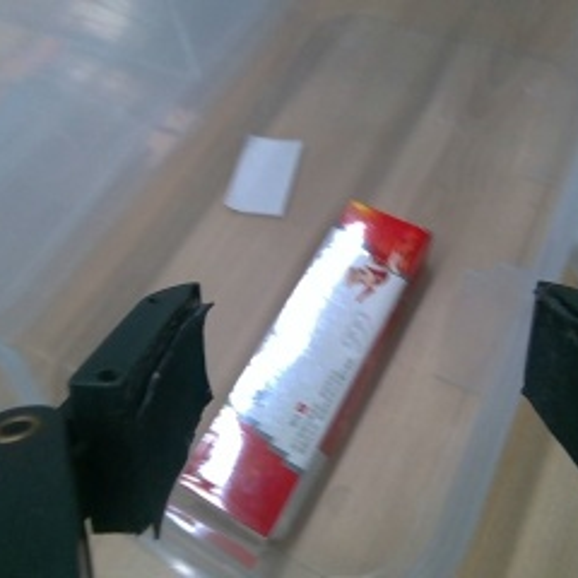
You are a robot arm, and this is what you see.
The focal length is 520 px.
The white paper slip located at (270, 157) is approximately 32 mm in width.
